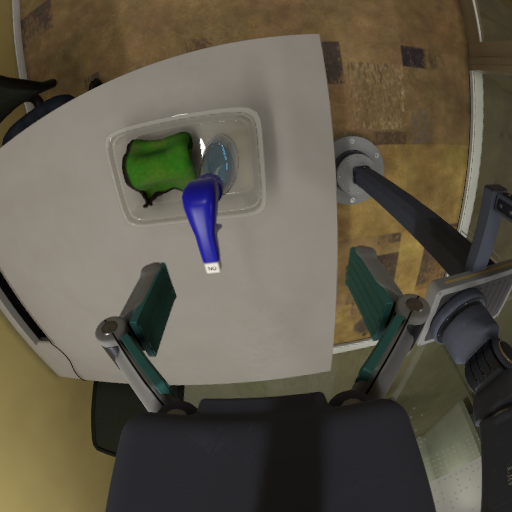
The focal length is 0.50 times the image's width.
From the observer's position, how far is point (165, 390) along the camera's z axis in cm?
7.3

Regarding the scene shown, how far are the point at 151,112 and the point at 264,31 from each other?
87.4 centimetres

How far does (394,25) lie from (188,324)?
1.59m

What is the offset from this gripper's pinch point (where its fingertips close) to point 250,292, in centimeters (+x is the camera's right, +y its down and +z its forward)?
(-1.5, 8.4, 51.7)

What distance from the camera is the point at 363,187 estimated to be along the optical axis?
3.335 feet

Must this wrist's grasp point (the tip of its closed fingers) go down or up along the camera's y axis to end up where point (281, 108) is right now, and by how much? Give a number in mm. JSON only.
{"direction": "up", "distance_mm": 279}

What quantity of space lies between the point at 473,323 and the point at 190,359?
0.81 m

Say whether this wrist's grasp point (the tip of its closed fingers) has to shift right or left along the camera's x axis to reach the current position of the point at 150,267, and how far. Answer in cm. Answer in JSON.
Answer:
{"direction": "left", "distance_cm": 5.5}

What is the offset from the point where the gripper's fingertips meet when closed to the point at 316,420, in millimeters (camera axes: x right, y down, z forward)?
(12, 27, -89)

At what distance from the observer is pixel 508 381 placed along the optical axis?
0.20 metres

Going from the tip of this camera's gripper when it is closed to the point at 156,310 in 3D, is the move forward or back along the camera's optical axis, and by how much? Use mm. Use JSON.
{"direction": "back", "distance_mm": 23}

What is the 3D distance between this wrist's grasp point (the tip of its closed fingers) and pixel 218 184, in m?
0.18

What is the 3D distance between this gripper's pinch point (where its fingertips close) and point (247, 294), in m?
0.53

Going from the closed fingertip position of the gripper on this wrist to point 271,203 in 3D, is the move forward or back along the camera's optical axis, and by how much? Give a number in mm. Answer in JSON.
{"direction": "forward", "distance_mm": 388}

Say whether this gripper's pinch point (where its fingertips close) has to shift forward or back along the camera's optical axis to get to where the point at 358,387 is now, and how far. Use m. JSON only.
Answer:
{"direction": "back", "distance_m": 0.065}

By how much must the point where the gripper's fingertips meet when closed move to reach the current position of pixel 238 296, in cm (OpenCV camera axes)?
(-4.7, 9.6, 52.4)

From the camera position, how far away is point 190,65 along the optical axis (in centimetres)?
36.7

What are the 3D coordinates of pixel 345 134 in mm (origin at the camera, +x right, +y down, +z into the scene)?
(437, -593, 1113)

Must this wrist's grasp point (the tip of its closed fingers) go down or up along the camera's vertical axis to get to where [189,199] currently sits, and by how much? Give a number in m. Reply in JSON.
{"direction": "up", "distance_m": 0.062}

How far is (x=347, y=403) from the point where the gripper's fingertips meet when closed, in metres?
0.09
